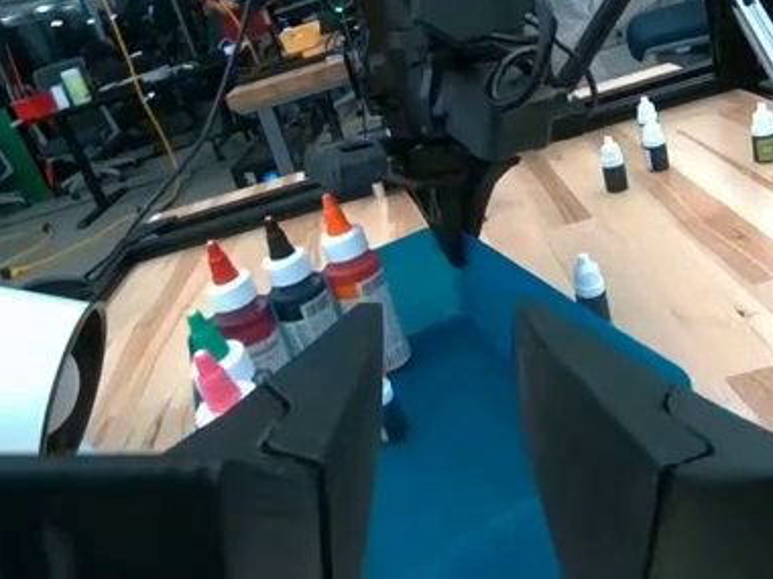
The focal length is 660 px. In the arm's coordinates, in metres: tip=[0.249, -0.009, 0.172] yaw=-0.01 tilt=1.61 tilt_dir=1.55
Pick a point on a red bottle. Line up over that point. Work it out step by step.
Red bottle: at (245, 317)
Where the gripper would land: below the image
Error right in the image ≈ -0.122 m
Error up in the image ≈ 0.238 m
Image right, in the arm's axes = (cos(yaw), sin(yaw)) = (cos(-0.01), sin(-0.01)) = (1.000, -0.010)
Image up, in the arm's axes = (-sin(yaw), cos(yaw)) = (0.010, 1.000)
Move = error right × image right + error up × image up = -0.122 × (1.000, -0.010) + 0.238 × (0.010, 1.000) = (-0.120, 0.239) m
New position = tip + move = (0.249, -0.009) + (-0.120, 0.239) = (0.129, 0.230) m
Distance to move = √((-0.120)² + 0.239²) = 0.267 m
Lined up before the move (within 0.02 m)? 0.267 ≥ 0.02, so no
